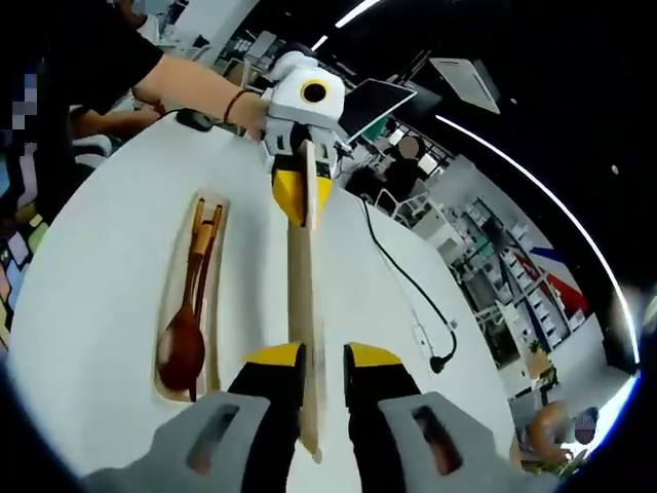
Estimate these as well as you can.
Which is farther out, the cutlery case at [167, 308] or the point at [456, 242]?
point at [456, 242]
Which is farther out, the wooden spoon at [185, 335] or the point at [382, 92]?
point at [382, 92]
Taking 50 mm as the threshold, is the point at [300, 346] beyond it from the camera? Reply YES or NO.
YES.
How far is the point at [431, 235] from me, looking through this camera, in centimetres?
295.1
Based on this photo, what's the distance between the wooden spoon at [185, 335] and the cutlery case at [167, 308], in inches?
1.4
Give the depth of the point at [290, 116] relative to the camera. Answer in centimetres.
19.9
